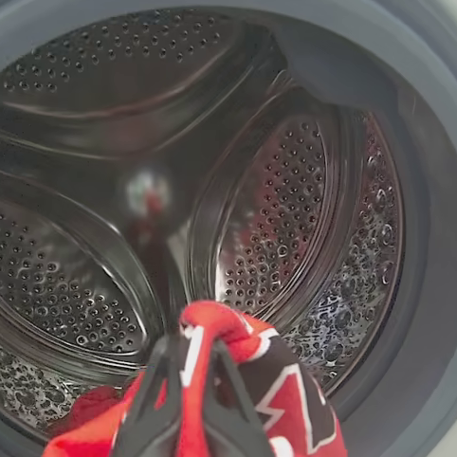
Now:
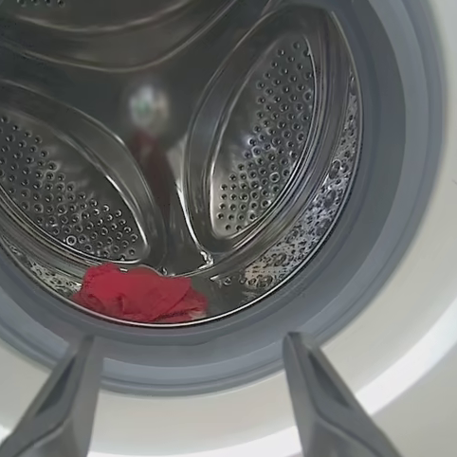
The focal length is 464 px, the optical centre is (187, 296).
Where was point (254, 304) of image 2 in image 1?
hidden
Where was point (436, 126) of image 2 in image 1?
out of view
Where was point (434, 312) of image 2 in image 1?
out of view
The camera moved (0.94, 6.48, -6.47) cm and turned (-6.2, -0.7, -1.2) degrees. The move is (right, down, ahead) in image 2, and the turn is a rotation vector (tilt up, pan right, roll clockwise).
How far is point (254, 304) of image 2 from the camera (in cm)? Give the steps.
In image 1: hidden, so can't triangulate
Estimated depth ~ 37.2 cm
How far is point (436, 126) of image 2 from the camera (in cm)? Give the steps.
In image 1: out of view, so can't triangulate
Estimated depth ~ 28.9 cm
